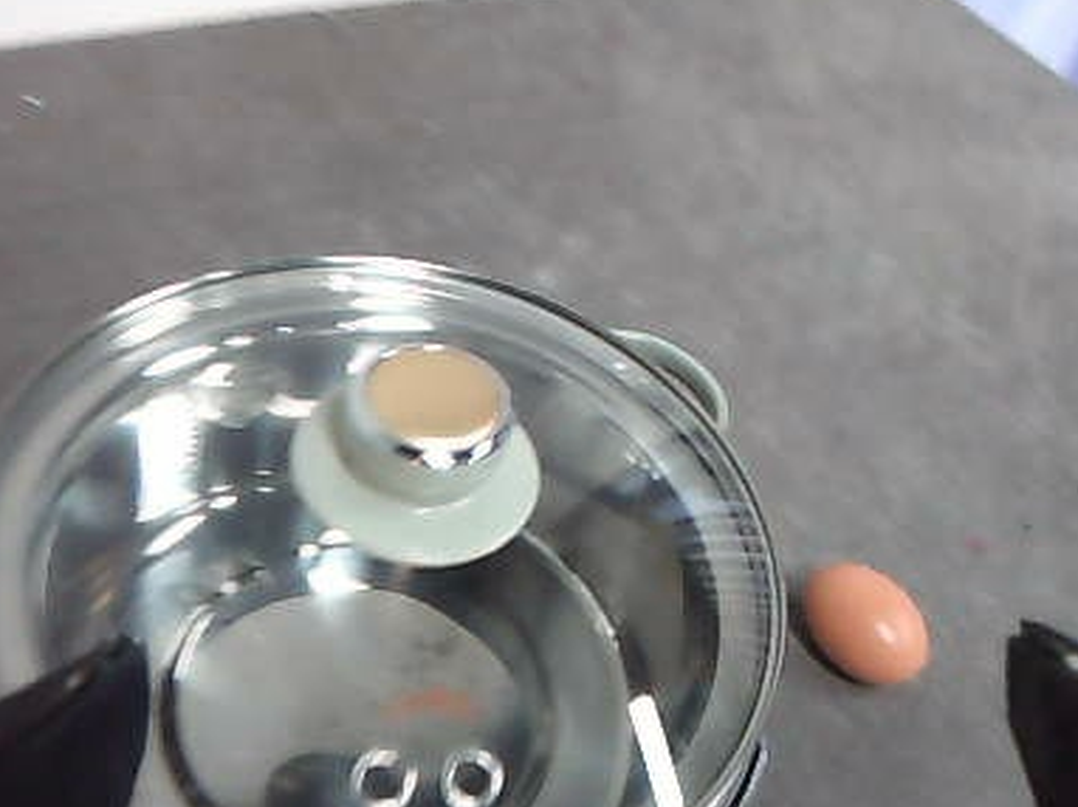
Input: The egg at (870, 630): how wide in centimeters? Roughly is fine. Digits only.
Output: 6
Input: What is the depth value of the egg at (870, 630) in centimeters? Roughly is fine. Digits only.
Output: 54
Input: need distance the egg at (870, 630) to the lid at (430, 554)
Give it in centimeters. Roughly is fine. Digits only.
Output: 26
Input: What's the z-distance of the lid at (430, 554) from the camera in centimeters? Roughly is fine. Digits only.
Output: 34
